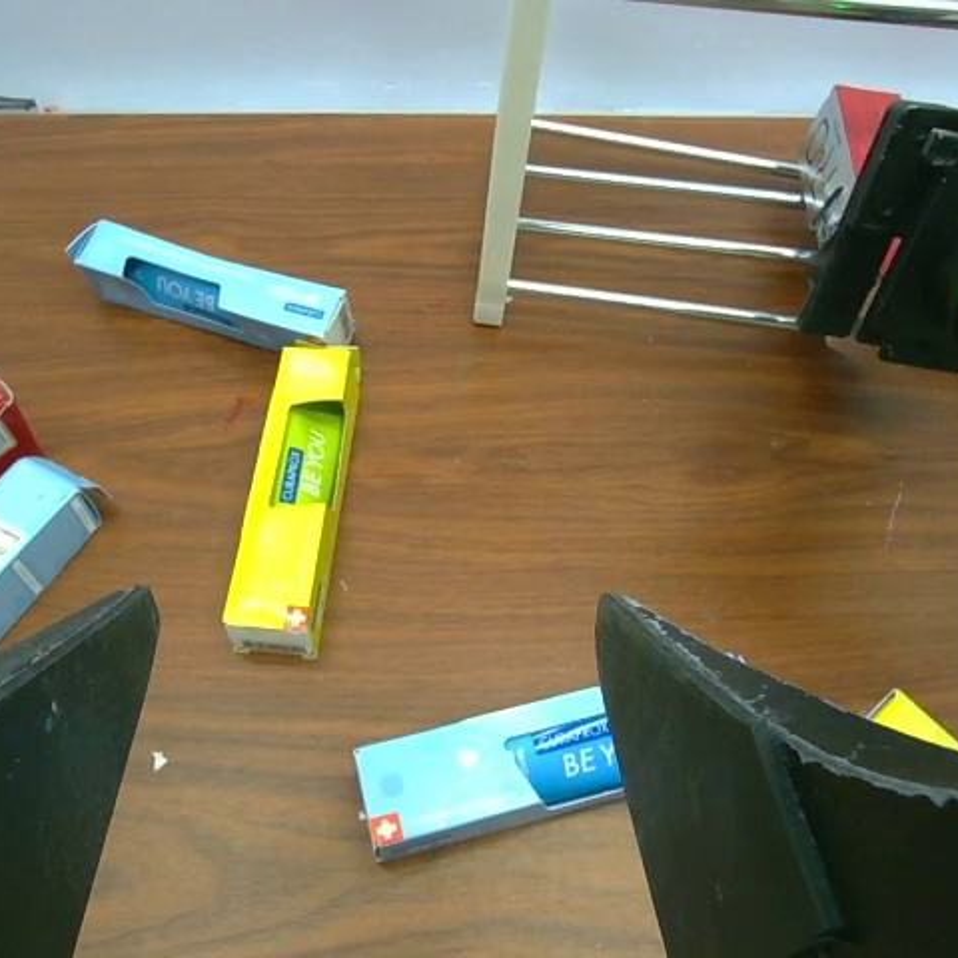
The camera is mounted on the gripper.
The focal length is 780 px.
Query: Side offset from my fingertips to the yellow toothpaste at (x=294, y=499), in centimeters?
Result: Around 4.7 centimeters to the left.
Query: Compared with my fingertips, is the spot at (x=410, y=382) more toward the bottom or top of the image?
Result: The spot at (x=410, y=382) is nearer the top of the image than the fingertips.
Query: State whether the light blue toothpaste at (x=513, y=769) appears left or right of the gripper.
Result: Right!
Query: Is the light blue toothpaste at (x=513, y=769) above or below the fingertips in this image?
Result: The light blue toothpaste at (x=513, y=769) appears below the fingertips in the image.
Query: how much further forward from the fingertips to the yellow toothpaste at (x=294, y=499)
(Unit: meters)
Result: The yellow toothpaste at (x=294, y=499) is 0.155 meters ahead.
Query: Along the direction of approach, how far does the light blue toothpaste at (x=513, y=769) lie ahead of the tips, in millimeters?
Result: 34 millimeters along the approach axis.
